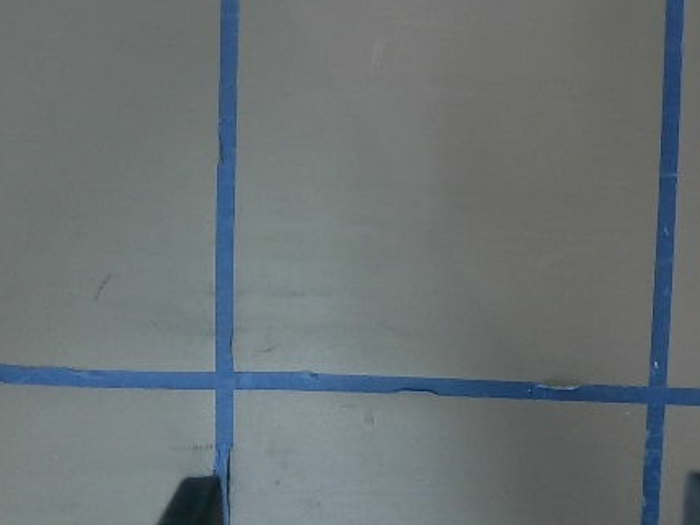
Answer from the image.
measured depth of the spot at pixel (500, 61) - 0.400 m.
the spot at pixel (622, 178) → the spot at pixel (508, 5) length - 0.112 m.
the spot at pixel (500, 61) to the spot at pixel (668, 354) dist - 0.186 m.
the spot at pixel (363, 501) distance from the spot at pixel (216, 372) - 0.110 m.
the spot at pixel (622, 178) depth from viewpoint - 0.401 m.
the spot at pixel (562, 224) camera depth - 0.407 m.
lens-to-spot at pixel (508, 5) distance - 0.396 m.
